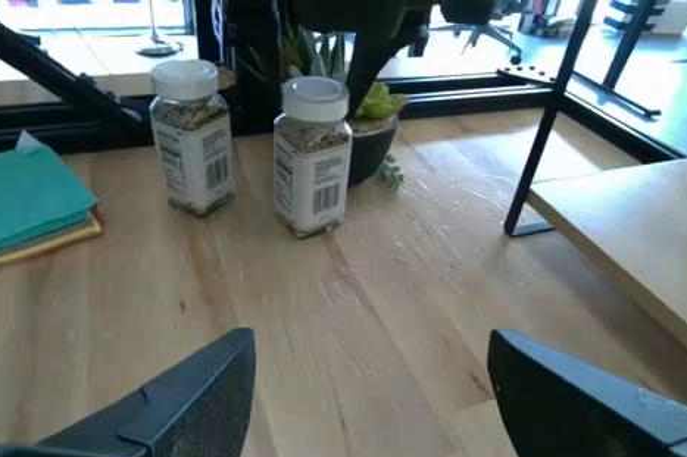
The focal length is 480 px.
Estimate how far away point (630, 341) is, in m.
0.307
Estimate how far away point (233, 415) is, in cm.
8.9
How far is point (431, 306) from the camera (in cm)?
31.9
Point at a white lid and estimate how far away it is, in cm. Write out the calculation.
Position in the image: (315, 97)
Edges: (283, 99), (347, 99)
Apparent size = 347 − 283 = 64 px
Real size ≈ 4.1 cm
Distance from the camera = focal length × real size / apparent size = 480 × 4.1 / 64 = 30.7 cm
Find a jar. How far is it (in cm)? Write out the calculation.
Position in the image: (189, 108)
Edges: (185, 61), (199, 214)
Apparent size = √((199 − 185)² + (214 − 61)²) = 154 px
Real size ≈ 10.9 cm
Distance from the camera = focal length × real size / apparent size = 480 × 10.9 / 154 = 34.0 cm
